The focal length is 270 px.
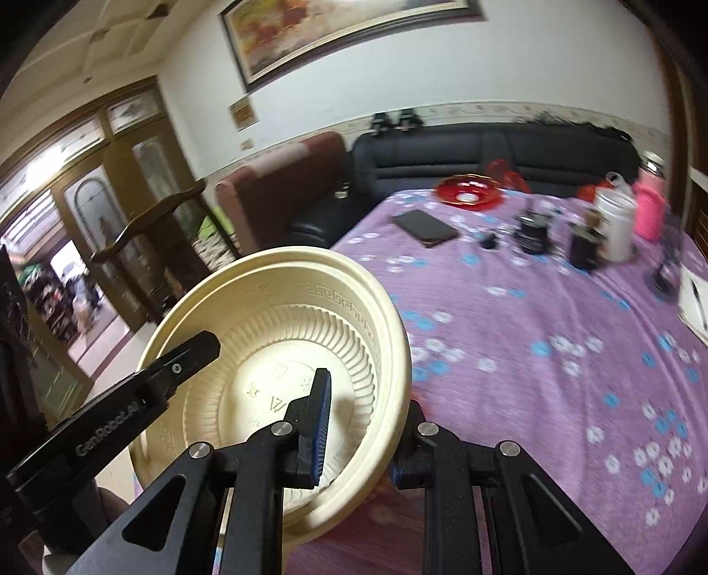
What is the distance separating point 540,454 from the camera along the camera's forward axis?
0.17m

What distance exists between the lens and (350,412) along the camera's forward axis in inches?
4.94

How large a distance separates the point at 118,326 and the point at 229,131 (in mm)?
2427

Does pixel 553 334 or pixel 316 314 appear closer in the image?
pixel 316 314

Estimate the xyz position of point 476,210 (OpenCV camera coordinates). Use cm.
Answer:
(27.4, -20.6, 51.5)

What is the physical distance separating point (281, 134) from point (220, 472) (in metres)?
2.42

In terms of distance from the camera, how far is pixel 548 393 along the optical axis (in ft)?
0.68

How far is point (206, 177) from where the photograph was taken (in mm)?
2641

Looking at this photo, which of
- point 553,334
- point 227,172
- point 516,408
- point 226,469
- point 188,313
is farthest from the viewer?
point 227,172

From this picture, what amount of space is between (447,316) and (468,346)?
5.6 cm

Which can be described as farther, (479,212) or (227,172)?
(227,172)

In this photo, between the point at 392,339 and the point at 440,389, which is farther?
the point at 440,389

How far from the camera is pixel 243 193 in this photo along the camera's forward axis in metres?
1.16

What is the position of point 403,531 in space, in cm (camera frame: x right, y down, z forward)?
(4.3, 18.2, 16.0)

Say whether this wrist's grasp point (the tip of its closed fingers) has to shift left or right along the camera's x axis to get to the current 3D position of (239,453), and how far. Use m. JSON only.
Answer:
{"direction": "left", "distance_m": 0.035}

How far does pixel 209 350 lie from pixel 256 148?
256.6 centimetres

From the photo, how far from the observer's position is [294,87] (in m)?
1.53

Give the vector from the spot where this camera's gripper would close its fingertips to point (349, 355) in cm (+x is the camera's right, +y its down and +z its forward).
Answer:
(-0.1, -1.1, 1.1)

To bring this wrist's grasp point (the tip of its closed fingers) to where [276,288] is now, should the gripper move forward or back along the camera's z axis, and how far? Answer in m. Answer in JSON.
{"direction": "forward", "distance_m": 0.025}

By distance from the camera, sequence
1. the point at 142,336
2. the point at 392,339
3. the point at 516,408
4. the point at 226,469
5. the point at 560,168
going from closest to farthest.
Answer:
the point at 226,469, the point at 392,339, the point at 516,408, the point at 560,168, the point at 142,336

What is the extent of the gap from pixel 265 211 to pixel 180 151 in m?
2.30

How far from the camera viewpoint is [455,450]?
68mm

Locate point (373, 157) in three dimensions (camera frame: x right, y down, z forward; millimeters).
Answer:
(143, -885, 1452)

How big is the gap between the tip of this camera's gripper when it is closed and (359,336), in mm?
23

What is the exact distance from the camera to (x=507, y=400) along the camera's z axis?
22.3 cm

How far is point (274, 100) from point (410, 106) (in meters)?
1.12

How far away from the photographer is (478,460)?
0.219 feet
